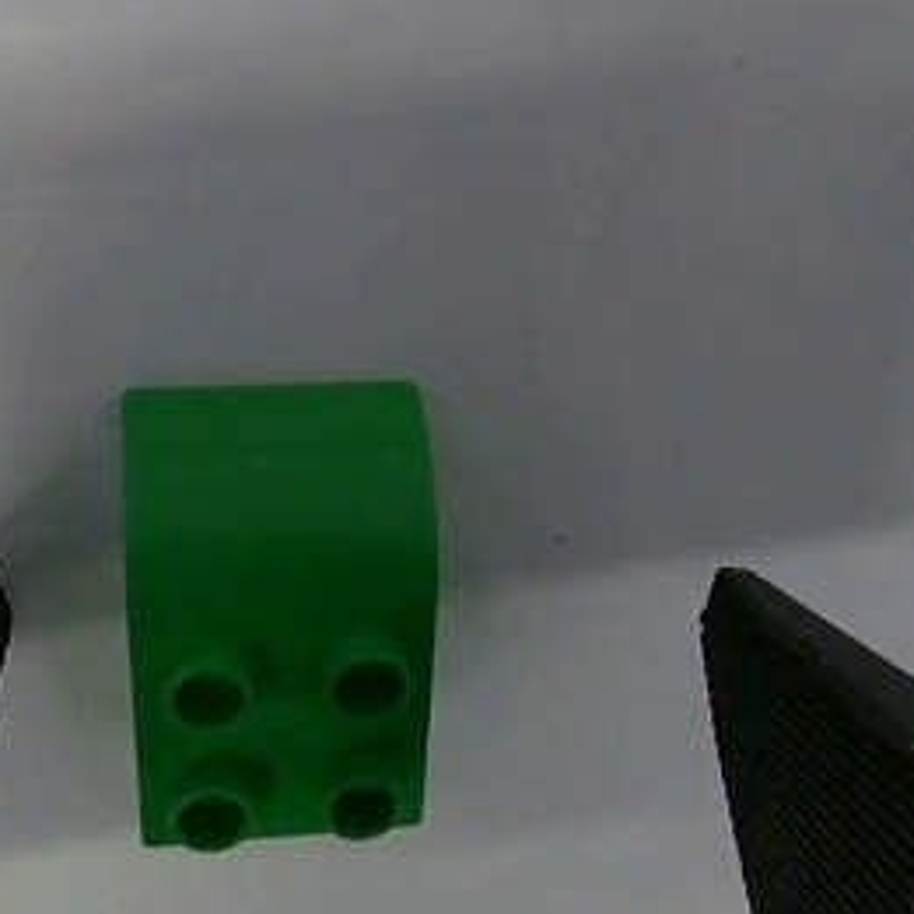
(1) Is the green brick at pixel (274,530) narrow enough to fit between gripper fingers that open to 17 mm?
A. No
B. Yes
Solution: A. No
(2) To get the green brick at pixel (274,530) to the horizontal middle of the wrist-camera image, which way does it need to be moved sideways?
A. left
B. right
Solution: B. right
